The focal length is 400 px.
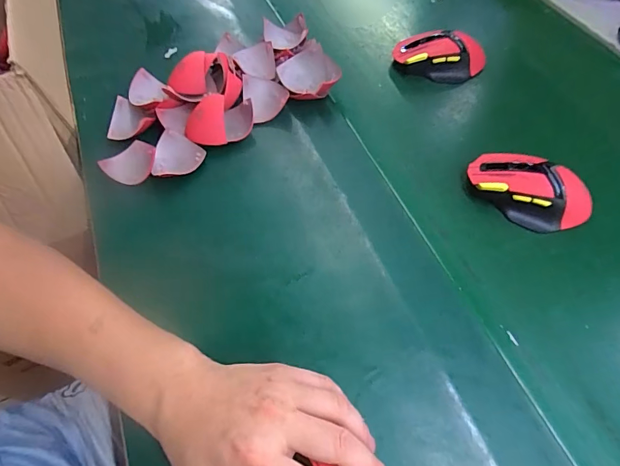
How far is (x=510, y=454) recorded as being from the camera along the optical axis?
11.51 inches

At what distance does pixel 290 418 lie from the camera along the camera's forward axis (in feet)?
0.831

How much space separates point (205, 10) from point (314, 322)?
20.99 inches

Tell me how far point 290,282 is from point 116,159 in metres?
0.244

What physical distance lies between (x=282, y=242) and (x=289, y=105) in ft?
0.615

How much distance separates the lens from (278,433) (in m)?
0.246

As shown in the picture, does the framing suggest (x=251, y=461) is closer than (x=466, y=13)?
Yes

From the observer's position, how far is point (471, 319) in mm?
351

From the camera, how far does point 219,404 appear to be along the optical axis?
263mm

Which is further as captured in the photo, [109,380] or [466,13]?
[466,13]

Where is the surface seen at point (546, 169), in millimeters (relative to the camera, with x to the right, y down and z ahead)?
(231, -62, 394)

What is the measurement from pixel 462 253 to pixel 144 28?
1.852 ft

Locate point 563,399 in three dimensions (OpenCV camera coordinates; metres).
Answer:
(0.202, 0.132, 0.321)

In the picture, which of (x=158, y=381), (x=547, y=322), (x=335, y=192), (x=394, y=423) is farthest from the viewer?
(x=335, y=192)

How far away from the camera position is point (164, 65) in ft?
1.766

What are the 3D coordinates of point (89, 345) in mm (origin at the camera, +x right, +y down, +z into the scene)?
(-155, 79, 284)

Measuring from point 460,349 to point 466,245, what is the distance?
10.7cm

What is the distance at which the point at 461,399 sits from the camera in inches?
12.27

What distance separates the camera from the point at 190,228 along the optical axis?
0.412 m

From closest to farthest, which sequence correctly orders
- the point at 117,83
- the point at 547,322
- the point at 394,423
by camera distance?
the point at 394,423, the point at 547,322, the point at 117,83

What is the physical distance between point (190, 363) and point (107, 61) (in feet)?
1.523

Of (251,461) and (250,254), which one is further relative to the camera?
(250,254)

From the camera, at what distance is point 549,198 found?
0.386 m
